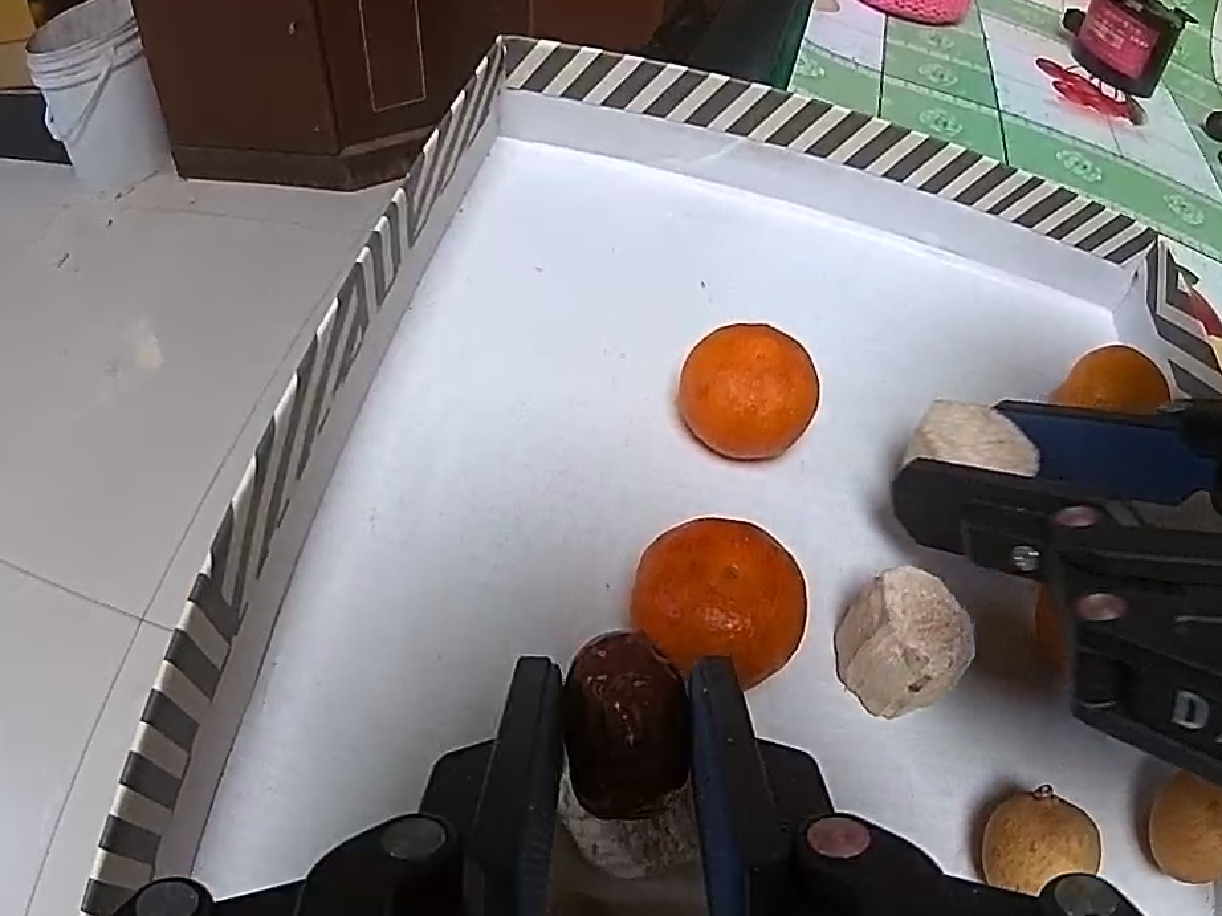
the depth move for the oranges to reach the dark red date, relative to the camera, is closer
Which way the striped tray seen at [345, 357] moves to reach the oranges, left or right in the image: right.
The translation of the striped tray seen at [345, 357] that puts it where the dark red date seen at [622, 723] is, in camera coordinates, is 0.055 m right, 0.058 m down and 0.045 m back.
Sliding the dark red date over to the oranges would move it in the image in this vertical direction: up.
